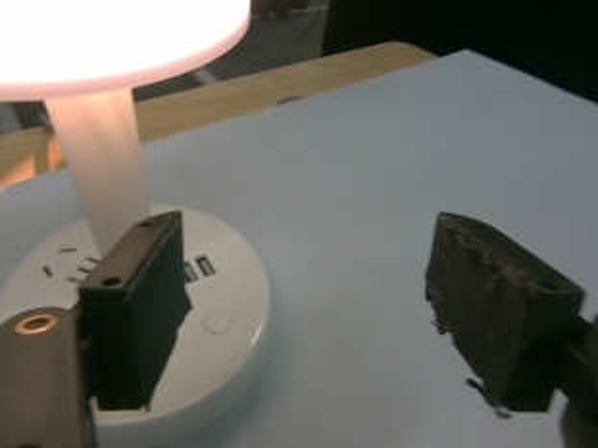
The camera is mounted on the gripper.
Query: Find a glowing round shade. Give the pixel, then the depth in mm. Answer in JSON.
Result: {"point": [43, 35], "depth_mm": 79}
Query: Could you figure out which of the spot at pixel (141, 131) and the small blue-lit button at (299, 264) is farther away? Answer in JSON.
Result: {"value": null}
